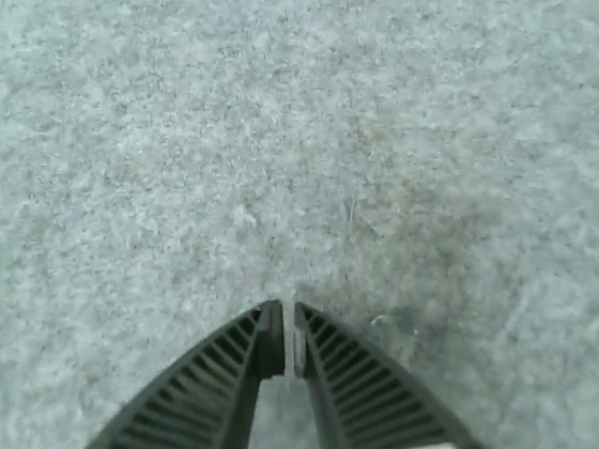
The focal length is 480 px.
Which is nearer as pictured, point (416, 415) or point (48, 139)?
point (416, 415)

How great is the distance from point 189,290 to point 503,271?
0.375 ft

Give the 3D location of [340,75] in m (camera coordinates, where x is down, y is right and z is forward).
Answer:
(-0.068, 0.019, 0.222)

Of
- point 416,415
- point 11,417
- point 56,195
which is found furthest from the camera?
point 56,195

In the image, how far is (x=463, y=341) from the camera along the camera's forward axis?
16.3 centimetres

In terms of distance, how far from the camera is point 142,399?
93 millimetres

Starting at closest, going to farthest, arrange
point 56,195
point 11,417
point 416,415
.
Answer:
point 416,415 → point 11,417 → point 56,195

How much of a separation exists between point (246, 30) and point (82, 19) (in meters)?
0.08

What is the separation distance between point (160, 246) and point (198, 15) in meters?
0.13

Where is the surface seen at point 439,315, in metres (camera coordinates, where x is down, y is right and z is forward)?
(0.032, 0.049, 0.168)

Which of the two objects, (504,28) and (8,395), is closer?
(8,395)

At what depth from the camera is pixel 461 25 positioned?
23.4 centimetres

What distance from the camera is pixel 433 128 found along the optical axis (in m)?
0.20

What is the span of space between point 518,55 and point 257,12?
0.13 m

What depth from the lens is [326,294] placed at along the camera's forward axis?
6.80 inches

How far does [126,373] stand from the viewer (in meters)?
0.16

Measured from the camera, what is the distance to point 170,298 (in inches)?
6.87

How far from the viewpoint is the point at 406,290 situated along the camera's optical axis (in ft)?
0.57

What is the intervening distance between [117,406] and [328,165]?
0.12 meters

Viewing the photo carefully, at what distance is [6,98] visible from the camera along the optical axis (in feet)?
0.72

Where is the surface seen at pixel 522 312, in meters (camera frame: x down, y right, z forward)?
(0.031, 0.078, 0.167)

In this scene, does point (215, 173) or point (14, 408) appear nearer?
point (14, 408)

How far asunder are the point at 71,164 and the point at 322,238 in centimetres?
10.9
